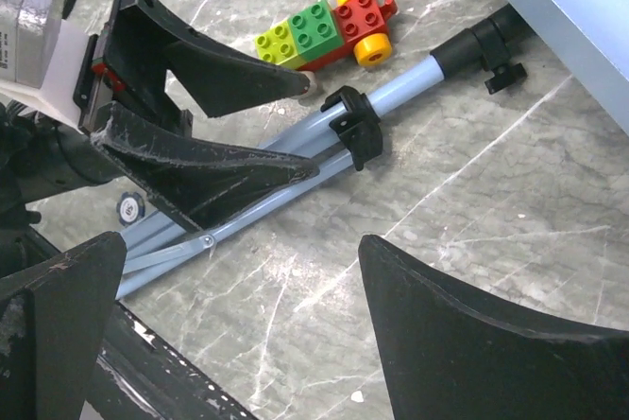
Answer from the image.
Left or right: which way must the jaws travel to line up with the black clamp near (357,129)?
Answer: Right.
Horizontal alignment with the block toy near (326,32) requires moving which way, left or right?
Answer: Right.
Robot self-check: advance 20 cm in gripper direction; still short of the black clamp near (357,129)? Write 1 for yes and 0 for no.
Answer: 0
